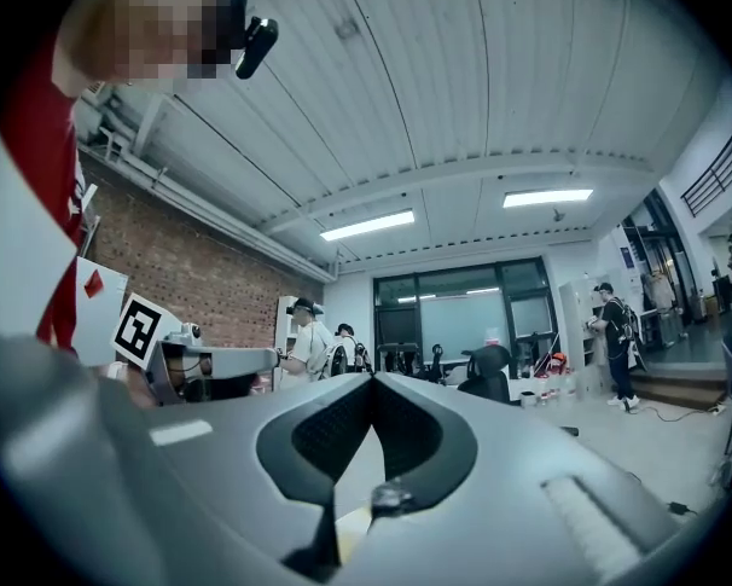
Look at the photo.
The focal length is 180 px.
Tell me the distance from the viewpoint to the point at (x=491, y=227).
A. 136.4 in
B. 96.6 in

B. 96.6 in

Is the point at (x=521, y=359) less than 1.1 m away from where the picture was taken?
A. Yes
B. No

B. No

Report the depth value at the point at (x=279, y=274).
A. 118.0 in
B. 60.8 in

A. 118.0 in

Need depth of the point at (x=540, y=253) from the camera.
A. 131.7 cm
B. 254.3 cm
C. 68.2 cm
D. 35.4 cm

B. 254.3 cm

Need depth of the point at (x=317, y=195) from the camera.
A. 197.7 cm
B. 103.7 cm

A. 197.7 cm

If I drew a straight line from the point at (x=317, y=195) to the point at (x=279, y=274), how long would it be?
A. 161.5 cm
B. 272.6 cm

A. 161.5 cm

